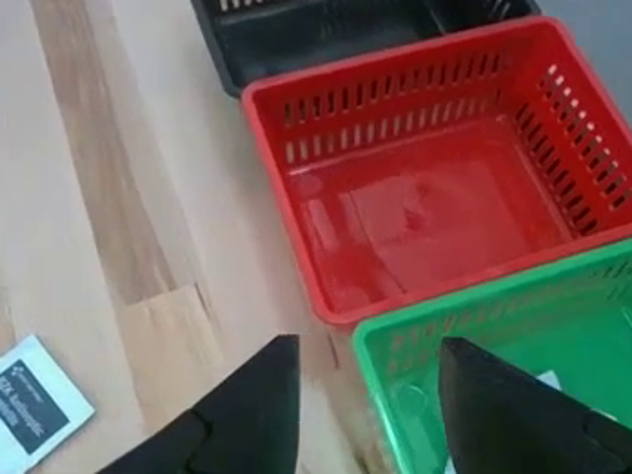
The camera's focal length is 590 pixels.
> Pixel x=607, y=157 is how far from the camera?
25.9 centimeters
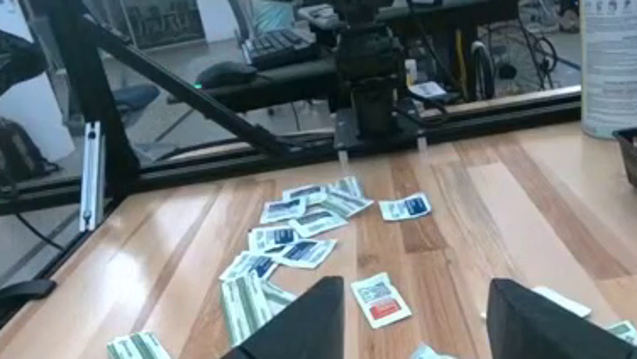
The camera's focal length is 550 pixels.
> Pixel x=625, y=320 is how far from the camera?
33.8 centimeters
